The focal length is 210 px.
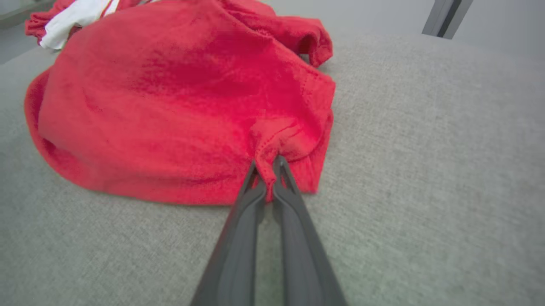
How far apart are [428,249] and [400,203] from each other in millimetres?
23

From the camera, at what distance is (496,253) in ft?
0.28

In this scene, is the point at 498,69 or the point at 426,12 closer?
the point at 498,69

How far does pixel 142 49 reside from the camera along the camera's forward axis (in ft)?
0.41

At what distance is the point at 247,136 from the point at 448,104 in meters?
0.15

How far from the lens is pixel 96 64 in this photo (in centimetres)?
12.9

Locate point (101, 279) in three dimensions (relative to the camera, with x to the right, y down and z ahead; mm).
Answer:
(-82, 63, 97)

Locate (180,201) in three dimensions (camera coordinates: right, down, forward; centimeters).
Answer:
(-4.9, 2.8, 11.2)

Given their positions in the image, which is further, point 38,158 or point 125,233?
point 38,158

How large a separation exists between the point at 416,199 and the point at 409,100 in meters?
0.08

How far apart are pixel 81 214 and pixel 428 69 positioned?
10.99 inches

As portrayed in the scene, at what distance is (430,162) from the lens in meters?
0.12

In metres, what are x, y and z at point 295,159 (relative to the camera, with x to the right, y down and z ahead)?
(0.013, 0.005, 0.113)

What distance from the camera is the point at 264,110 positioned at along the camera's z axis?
13.0 cm

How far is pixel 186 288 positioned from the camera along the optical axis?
3.57 inches

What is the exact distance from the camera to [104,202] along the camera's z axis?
120mm

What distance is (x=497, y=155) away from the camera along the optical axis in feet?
0.39

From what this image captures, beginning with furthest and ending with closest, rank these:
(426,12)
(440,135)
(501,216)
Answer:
(426,12) → (440,135) → (501,216)

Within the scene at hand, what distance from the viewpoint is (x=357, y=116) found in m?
0.14

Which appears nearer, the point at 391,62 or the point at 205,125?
the point at 205,125

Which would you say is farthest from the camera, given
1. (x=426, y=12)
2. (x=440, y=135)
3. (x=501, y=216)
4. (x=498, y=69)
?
(x=426, y=12)

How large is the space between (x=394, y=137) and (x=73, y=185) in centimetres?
20.7

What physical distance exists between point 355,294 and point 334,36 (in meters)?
0.23
